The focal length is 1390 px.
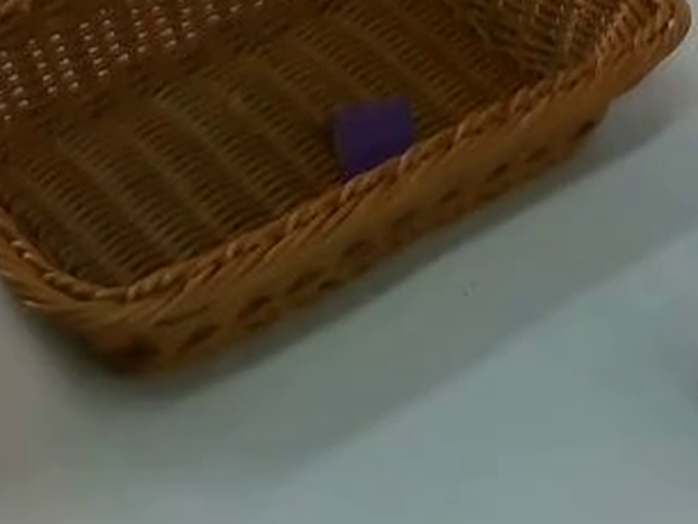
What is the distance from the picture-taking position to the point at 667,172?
0.594m

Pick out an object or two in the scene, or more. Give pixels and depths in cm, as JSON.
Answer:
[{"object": "block", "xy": [377, 133], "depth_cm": 56.1}, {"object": "basket", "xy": [249, 299], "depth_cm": 49.6}]

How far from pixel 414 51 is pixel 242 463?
24.1cm

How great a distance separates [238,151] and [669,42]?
0.181 metres

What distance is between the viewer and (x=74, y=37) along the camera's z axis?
598 mm

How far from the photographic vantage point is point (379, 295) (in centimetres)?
54.3

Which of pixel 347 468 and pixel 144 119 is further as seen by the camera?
pixel 144 119

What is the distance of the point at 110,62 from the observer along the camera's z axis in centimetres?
61.2

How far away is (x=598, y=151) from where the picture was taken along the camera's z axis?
0.604 metres

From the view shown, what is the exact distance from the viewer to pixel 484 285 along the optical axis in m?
0.547

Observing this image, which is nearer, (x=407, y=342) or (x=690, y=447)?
(x=690, y=447)

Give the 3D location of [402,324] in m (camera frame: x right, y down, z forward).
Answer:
(0.021, 0.024, 0.532)

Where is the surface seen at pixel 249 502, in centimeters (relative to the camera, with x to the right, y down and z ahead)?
(-3.4, 8.3, 47.3)

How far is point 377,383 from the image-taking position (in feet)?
1.676

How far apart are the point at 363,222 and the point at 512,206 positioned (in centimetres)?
10.7

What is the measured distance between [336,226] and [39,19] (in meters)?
0.180

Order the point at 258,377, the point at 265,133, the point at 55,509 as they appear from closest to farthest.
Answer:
the point at 55,509 < the point at 258,377 < the point at 265,133

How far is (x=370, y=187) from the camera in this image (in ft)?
1.634
